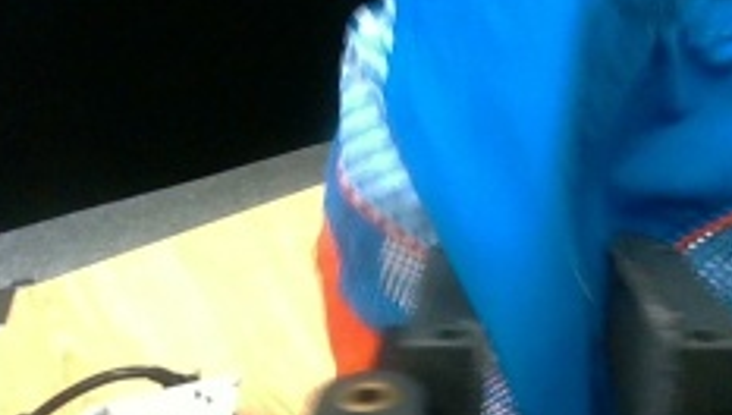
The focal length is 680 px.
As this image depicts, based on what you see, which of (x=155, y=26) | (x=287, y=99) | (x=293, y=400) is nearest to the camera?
(x=293, y=400)

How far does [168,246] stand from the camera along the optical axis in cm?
68.7

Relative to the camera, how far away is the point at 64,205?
1669mm

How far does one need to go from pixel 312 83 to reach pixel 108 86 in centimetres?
45.2

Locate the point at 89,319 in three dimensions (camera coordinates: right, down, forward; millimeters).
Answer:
(-230, 96, 616)

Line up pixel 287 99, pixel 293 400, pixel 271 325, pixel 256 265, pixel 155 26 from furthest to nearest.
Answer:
pixel 287 99 > pixel 155 26 > pixel 256 265 > pixel 271 325 > pixel 293 400

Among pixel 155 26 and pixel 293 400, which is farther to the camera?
pixel 155 26

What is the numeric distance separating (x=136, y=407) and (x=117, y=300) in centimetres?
30.8

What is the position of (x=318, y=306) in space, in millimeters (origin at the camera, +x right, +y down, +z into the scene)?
(-39, 87, 604)

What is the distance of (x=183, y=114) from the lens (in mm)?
1657

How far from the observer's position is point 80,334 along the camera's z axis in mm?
601

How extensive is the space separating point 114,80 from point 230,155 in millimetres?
318

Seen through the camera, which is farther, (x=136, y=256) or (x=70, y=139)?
(x=70, y=139)

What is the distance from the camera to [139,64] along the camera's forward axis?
155.6cm

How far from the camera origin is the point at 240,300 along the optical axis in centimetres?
62.0

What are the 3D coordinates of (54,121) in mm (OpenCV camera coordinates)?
(-633, -174, 1552)

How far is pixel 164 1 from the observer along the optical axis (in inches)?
59.36

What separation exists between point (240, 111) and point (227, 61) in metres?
0.127

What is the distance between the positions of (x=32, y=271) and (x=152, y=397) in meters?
1.392

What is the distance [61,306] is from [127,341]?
79 mm

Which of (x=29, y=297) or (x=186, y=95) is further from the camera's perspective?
(x=186, y=95)

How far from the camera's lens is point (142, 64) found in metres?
1.558

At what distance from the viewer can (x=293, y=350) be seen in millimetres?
566
